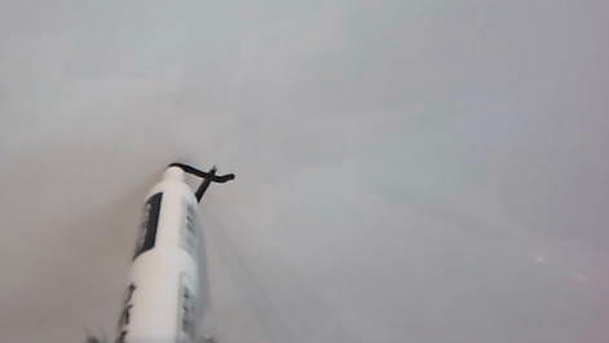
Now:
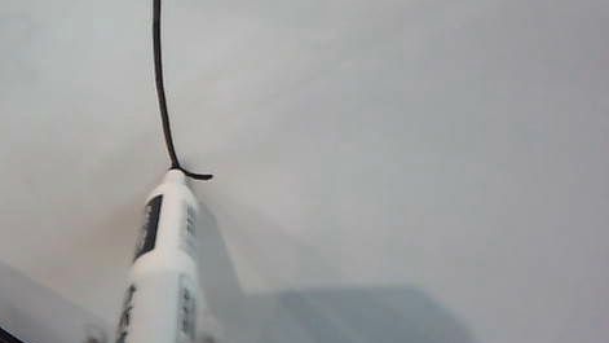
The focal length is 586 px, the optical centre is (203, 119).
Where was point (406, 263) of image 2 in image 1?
out of view
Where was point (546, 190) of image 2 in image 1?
out of view
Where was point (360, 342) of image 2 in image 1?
out of view
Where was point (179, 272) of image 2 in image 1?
moved
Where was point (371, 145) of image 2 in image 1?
out of view
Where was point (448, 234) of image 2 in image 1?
out of view
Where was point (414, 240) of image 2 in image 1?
out of view
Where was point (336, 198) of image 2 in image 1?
out of view
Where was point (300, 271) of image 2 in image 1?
out of view
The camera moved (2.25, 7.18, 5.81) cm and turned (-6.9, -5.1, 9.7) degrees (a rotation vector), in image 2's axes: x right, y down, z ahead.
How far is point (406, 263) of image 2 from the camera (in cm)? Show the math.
In image 1: out of view, so can't triangulate
Depth ≈ 15.4 cm
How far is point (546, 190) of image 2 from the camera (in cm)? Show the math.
In image 1: out of view, so can't triangulate
Depth ≈ 12.3 cm
